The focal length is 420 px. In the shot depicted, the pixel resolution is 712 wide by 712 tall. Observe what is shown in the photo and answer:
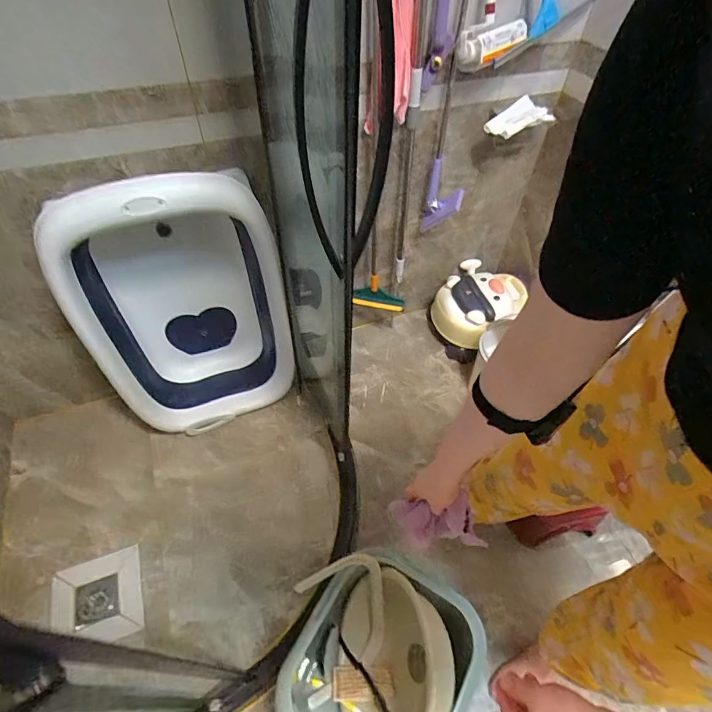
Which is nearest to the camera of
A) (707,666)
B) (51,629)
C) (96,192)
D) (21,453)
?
(707,666)

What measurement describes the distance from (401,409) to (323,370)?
310 mm

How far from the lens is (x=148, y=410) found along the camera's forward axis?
4.224 ft

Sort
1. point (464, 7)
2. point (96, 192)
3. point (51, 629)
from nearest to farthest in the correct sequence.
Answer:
point (96, 192)
point (464, 7)
point (51, 629)

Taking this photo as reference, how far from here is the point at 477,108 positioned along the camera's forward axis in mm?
1146

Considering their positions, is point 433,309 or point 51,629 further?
point 433,309

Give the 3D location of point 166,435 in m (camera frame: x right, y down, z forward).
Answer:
(-0.619, 0.259, 1.377)

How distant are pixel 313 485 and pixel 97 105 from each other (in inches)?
41.66

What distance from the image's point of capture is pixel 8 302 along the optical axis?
1104 mm

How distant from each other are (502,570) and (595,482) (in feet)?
2.28

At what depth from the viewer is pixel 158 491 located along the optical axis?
4.187 ft

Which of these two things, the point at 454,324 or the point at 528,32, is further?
the point at 454,324

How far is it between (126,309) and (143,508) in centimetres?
58.4

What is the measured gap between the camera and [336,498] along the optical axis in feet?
4.14

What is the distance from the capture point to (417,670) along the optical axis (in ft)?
2.97

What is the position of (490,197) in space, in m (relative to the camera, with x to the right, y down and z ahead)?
(0.446, -0.525, 1.405)

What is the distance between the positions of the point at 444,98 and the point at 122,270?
931 mm

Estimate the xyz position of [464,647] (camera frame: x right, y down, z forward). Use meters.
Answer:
(0.226, 0.605, 0.876)

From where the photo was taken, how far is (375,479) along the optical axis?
1301mm

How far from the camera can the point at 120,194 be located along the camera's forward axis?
0.79 m

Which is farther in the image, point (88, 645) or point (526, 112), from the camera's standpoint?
point (526, 112)

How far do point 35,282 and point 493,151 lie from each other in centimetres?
133.0

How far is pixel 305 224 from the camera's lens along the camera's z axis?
116.7 cm
